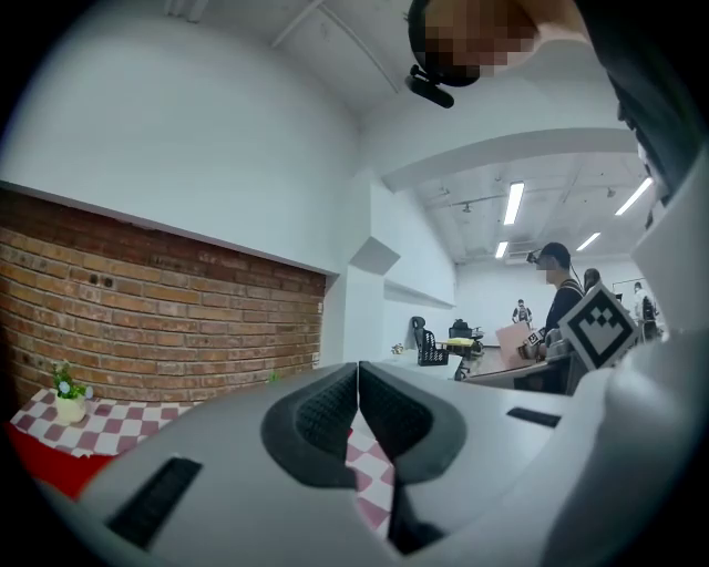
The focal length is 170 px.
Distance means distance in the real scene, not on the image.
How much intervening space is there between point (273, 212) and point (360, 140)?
48.94 inches

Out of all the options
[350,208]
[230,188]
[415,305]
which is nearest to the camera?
[230,188]

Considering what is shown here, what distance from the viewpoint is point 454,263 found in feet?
16.22

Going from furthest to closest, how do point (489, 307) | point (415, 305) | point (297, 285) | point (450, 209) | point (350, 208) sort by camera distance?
point (489, 307), point (450, 209), point (415, 305), point (350, 208), point (297, 285)

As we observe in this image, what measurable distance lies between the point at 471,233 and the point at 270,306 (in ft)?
14.22

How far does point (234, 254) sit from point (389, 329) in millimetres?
1550

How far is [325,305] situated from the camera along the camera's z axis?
1048 mm

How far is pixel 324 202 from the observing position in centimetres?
92.8

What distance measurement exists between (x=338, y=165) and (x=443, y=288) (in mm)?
3146

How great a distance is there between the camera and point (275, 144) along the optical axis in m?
0.67

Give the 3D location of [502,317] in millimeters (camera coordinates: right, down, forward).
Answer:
(4418, 1048, 4025)

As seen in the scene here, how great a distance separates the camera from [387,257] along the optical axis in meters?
1.12

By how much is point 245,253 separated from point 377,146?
126.2 centimetres

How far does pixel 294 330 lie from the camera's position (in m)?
0.88

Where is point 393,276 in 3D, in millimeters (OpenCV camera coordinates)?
(350, -58, 1504)

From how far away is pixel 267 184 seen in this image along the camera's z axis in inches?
25.73

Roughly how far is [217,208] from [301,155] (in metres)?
0.59

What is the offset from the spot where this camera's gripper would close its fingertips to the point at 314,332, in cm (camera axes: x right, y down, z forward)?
(-26.3, 25.6, 87.7)

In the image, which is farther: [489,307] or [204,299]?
[489,307]

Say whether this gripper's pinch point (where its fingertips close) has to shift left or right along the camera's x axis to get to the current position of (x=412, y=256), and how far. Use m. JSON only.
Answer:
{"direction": "right", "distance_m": 0.696}

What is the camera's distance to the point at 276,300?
0.81 metres

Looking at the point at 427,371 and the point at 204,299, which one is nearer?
the point at 204,299

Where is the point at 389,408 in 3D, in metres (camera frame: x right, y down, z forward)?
(0.018, 0.068, 0.077)

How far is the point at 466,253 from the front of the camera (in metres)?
4.43

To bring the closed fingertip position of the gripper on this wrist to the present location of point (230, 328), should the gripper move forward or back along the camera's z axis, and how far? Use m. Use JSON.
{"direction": "forward", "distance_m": 0.518}

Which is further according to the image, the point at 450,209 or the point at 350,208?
the point at 450,209

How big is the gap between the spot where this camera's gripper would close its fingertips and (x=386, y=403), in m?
0.03
